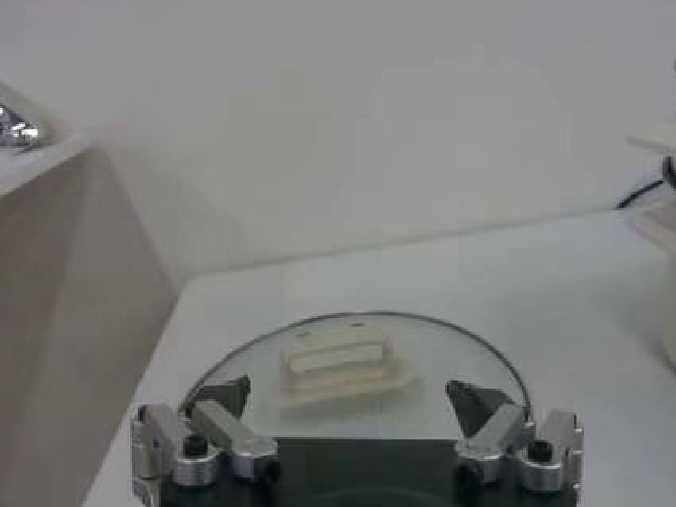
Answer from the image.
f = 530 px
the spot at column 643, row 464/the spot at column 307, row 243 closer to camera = spot at column 643, row 464
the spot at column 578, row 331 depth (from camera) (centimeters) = 46.5
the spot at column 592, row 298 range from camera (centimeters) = 50.5
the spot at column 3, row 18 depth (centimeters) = 58.1
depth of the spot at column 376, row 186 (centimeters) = 67.1
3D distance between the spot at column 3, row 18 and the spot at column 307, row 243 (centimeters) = 43.4
